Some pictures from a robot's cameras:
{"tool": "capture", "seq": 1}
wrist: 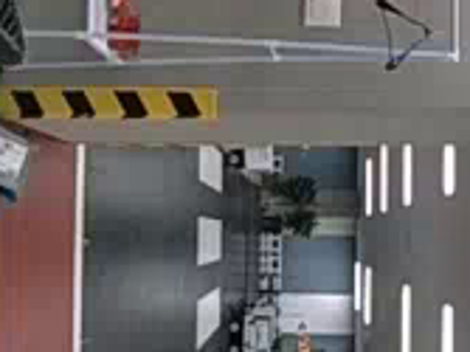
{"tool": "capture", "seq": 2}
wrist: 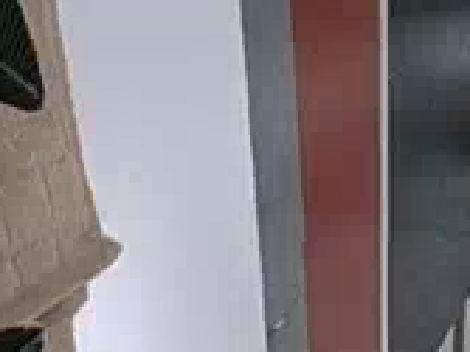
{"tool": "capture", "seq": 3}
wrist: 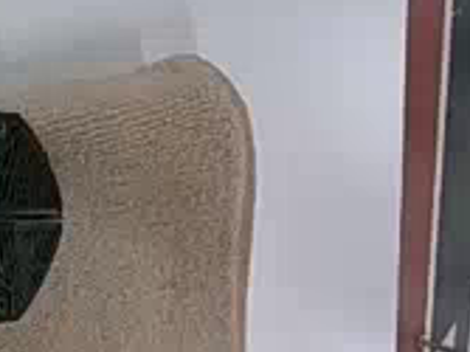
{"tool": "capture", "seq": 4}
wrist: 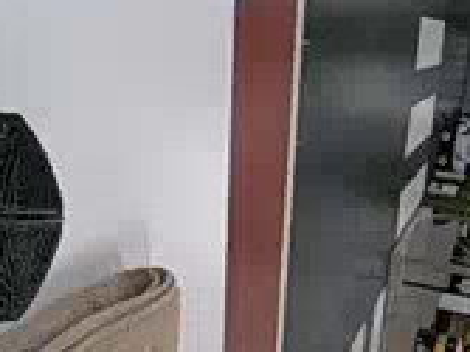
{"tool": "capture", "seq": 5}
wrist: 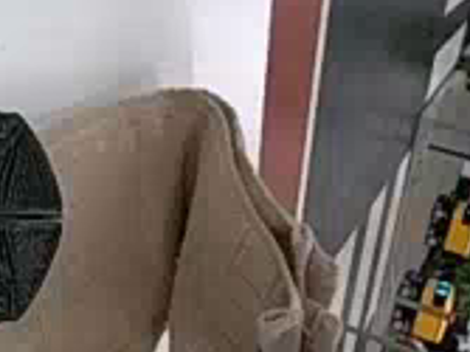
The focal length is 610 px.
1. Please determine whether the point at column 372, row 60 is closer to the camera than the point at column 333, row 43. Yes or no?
No
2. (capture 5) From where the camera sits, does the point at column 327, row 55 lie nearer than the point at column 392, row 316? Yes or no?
Yes
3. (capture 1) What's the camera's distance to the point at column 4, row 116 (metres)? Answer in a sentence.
The photo places the point at column 4, row 116 at a depth of 2.25 m.
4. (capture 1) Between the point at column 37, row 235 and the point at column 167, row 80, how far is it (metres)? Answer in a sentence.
Measured in 3D, the distance from the point at column 167, row 80 to the point at column 37, row 235 is 1.03 m.
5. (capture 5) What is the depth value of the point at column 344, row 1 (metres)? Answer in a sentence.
The range from the camera to the point at column 344, row 1 is 3.38 m.
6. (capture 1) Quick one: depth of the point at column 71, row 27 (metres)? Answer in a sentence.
The distance from the camera to the point at column 71, row 27 is 2.21 m.
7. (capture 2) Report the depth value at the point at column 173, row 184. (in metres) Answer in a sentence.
The estimated depth of the point at column 173, row 184 from the camera is 0.40 m.
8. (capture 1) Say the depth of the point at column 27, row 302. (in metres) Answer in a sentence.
Measured from the camera, the point at column 27, row 302 is 2.59 m away.
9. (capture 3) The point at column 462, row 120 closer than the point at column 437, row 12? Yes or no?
No
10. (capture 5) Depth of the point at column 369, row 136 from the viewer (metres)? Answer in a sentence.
From the look of it, the point at column 369, row 136 is 4.71 m from the camera.
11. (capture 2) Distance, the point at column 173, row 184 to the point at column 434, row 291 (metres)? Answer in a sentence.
Measured in 3D, the distance from the point at column 173, row 184 to the point at column 434, row 291 is 4.14 m.
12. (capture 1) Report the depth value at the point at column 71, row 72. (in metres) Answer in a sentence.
The camera's distance to the point at column 71, row 72 comes out to 2.18 m.
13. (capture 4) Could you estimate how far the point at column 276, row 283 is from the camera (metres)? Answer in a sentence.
Relative to the camera, the point at column 276, row 283 sits at a depth of 3.35 m.
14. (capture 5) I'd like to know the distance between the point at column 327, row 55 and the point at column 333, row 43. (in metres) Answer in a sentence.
Between the point at column 327, row 55 and the point at column 333, row 43, the distance is 0.07 m.
